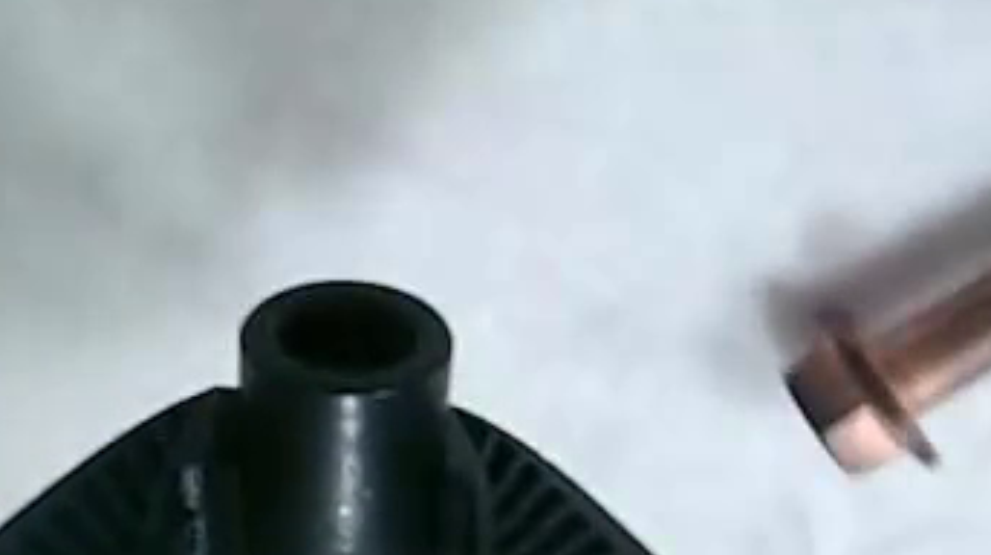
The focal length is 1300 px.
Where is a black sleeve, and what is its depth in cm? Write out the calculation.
Location: (345, 487)
Edges: (180, 491), (478, 491)
Apparent size = 478 − 180 = 298 px
Physical size ≈ 2.7 cm
Depth = focal length × physical size ÷ apparent size = 1300 × 2.7 ÷ 298 = 11.8 cm
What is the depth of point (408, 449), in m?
0.117
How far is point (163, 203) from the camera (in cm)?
14.9
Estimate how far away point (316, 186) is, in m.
0.147
